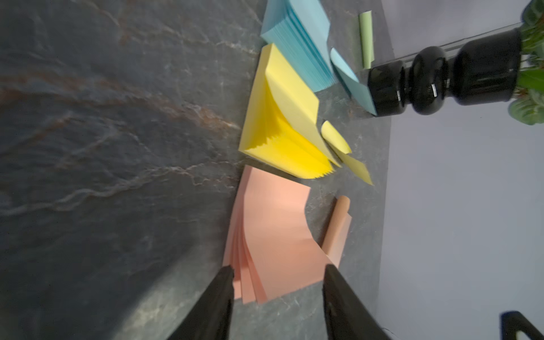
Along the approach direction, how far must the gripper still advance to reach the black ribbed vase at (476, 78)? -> Roughly 9.1 inches
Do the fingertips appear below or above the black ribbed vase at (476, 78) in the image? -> Below
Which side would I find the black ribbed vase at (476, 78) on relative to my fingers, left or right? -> Right
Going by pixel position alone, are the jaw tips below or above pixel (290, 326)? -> Above
